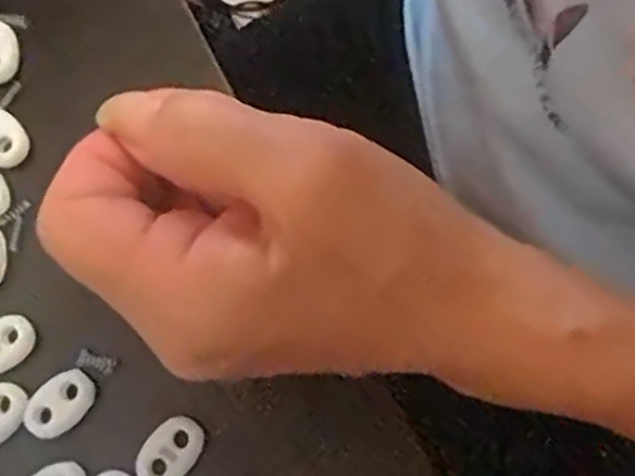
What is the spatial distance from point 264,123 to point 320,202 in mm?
23

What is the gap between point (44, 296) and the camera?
24.6 cm

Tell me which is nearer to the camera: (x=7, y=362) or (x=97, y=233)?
(x=97, y=233)

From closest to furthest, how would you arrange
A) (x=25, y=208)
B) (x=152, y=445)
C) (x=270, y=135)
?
(x=270, y=135), (x=152, y=445), (x=25, y=208)

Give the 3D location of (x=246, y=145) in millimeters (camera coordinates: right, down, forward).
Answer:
(-16, -21, 171)

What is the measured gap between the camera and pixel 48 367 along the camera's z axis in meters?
0.241

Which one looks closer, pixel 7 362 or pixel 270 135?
pixel 270 135

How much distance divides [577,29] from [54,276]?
190 mm

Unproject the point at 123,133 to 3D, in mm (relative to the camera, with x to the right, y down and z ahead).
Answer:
(-47, -26, 188)

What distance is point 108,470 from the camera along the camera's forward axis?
0.760 feet

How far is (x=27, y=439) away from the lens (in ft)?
0.770

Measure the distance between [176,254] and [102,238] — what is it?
0.019 meters

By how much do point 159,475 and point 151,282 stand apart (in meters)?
0.085

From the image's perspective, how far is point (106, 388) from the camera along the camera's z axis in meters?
0.238

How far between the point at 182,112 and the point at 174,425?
103mm

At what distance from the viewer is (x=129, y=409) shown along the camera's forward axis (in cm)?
23.6

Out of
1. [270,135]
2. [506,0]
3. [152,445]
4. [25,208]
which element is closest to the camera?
[270,135]

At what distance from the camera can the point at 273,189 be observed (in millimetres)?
166

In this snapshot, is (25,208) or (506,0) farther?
(506,0)

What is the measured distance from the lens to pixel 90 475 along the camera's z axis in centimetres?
23.2

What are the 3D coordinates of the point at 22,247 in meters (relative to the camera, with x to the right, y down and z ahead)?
(-0.095, 0.003, 0.252)

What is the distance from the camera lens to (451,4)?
1.091ft

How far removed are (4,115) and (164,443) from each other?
12.1cm
